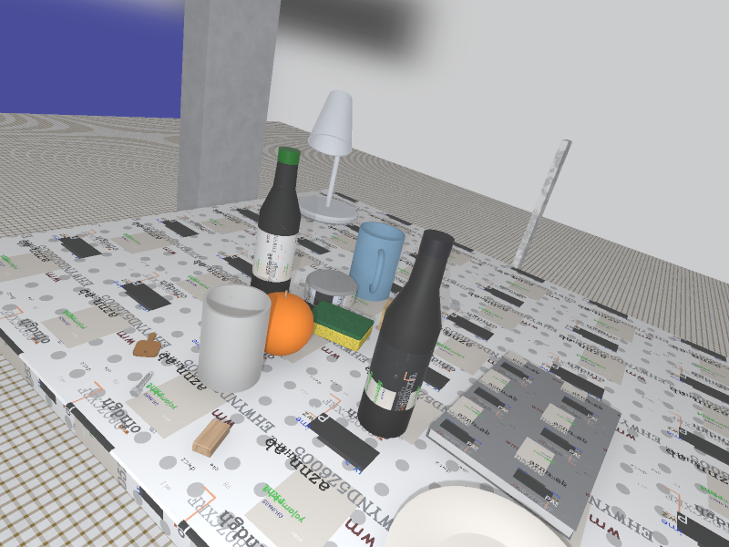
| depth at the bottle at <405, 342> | 442 mm |
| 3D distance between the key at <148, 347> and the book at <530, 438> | 464 mm |
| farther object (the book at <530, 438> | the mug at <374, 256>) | The mug |
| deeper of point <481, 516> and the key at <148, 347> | The key at <148, 347> |
